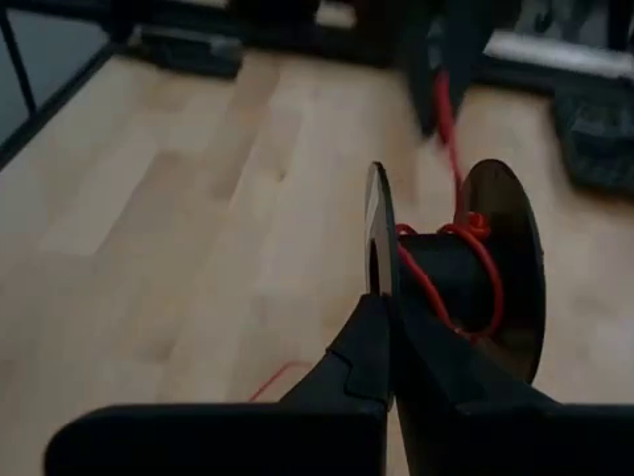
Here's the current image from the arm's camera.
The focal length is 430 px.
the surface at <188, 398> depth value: 10.9 in
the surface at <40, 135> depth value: 17.0 in
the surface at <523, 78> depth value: 22.2 in
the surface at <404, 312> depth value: 3.6 in
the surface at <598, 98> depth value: 21.2 in
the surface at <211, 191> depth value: 15.8 in
